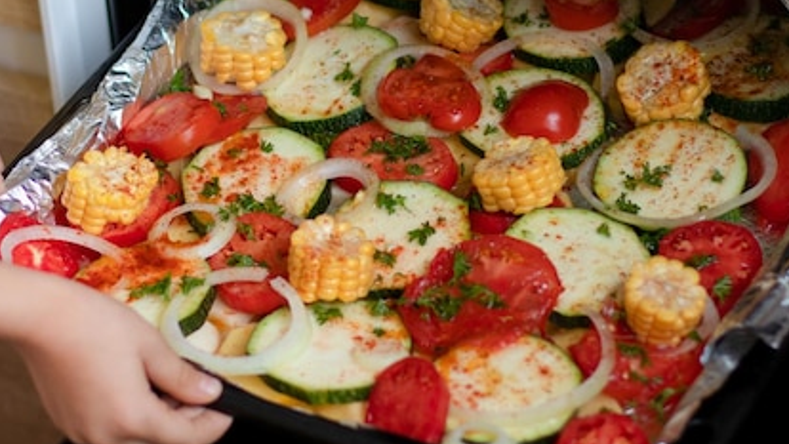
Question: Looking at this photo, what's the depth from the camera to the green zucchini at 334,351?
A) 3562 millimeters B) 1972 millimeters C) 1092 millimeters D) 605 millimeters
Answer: C) 1092 millimeters

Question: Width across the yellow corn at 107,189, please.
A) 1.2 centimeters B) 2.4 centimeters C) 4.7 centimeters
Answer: C) 4.7 centimeters

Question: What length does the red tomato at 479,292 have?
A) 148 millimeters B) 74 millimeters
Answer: B) 74 millimeters

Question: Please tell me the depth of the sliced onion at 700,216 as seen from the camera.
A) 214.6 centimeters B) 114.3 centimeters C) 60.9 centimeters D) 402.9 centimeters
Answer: B) 114.3 centimeters

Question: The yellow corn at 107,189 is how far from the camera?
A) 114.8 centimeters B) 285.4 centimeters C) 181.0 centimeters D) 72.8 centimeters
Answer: A) 114.8 centimeters

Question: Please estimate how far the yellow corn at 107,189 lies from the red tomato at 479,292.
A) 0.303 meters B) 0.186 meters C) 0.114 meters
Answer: B) 0.186 meters

